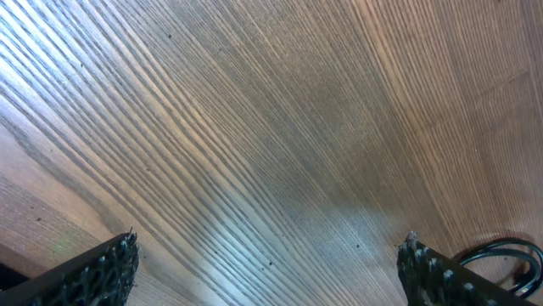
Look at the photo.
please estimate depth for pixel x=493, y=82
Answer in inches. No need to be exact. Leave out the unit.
8
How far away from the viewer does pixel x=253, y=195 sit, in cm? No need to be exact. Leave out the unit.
24
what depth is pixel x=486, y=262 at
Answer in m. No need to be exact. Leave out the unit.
0.32
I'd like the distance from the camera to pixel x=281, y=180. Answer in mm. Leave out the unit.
232
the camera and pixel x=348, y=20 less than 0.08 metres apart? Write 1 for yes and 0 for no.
0
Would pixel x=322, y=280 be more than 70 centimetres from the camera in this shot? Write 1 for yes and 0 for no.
0
